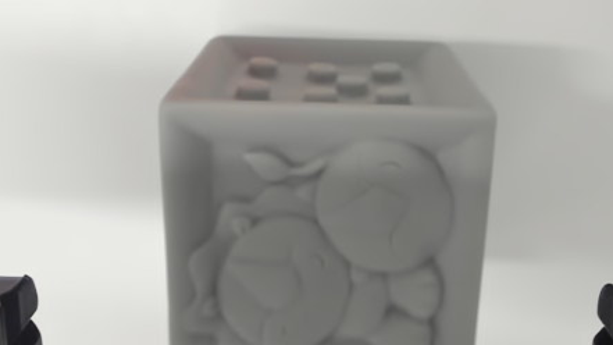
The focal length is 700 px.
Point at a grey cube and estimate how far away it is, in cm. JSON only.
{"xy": [328, 160], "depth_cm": 11.8}
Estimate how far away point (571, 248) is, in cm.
17.6
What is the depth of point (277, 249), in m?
0.12
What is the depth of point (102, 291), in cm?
18.0
